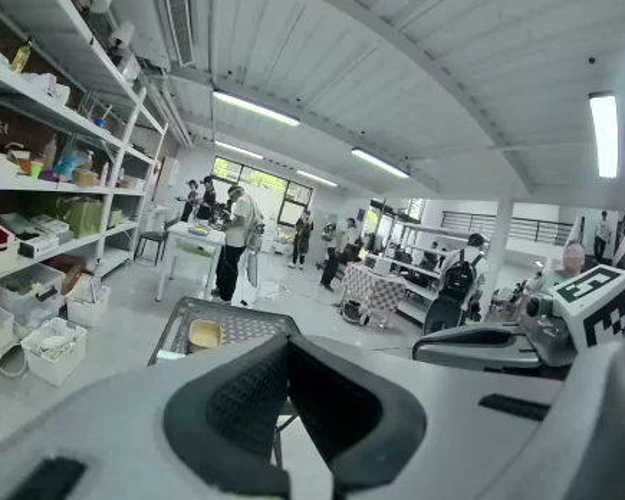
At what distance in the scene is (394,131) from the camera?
287.5cm

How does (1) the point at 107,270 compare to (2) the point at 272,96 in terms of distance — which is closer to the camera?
(1) the point at 107,270

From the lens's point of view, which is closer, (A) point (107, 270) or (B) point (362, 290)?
(A) point (107, 270)

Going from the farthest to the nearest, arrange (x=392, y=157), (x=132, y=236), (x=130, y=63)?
(x=392, y=157) → (x=132, y=236) → (x=130, y=63)

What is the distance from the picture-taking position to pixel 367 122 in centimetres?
287.6

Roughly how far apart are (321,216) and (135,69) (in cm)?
425.8

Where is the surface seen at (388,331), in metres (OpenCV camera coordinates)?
(1.186, 1.260, 3.262)

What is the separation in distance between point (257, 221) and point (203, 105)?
114.30 inches

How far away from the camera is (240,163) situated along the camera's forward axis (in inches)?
170.43

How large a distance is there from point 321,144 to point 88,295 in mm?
4327

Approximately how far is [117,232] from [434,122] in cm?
393.2

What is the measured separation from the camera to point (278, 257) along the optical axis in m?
4.92

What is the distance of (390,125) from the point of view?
9.052 ft

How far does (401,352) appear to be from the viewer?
263.6cm

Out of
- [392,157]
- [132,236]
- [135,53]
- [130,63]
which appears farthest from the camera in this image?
[392,157]

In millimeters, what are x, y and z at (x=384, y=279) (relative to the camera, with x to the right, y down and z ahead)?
(1042, 433, 3127)

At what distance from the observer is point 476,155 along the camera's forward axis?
265.7cm

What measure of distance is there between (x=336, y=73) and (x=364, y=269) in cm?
274.7

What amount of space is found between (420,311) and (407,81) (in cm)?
394.5

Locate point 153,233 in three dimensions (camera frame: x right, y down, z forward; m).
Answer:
(-2.320, -0.205, 2.670)

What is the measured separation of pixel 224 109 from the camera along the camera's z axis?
3325 mm

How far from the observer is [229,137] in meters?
4.15

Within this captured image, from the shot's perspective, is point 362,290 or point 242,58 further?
point 362,290
